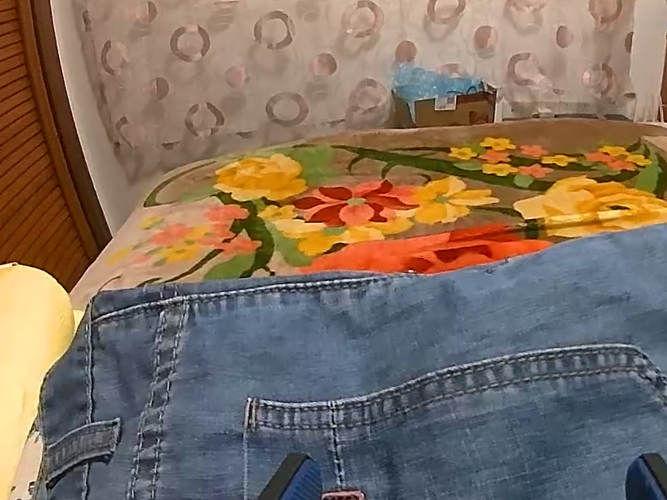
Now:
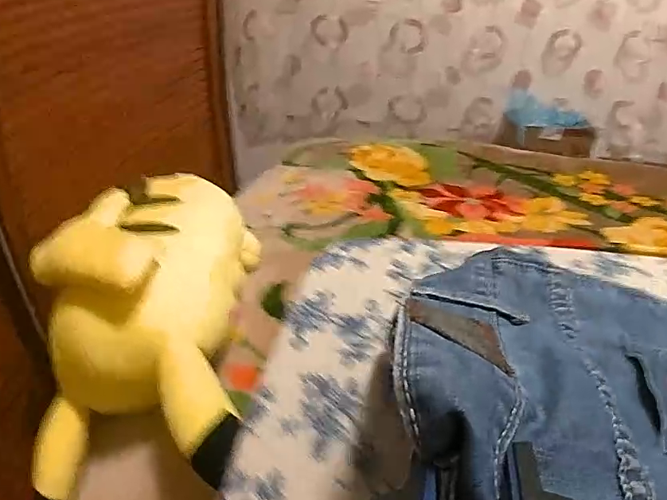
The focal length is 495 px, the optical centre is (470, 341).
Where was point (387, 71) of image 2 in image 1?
[258, 73]
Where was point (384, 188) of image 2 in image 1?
[253, 209]
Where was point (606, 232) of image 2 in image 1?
[518, 206]
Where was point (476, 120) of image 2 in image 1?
[362, 105]
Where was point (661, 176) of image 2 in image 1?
[573, 128]
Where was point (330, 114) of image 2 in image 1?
[207, 132]
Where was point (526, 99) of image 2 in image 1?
[412, 72]
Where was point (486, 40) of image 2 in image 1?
[359, 17]
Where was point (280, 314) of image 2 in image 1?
hidden
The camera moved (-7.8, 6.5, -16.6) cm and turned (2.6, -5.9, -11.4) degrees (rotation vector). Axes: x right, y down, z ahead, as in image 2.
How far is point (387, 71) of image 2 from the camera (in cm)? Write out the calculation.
Match in image 1: (258, 73)
Lens distortion: too large to triangulate
Estimated depth ≈ 170.4 cm
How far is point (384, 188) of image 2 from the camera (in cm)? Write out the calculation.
Match in image 1: (253, 209)
Lens distortion: too large to triangulate
Estimated depth ≈ 103.5 cm
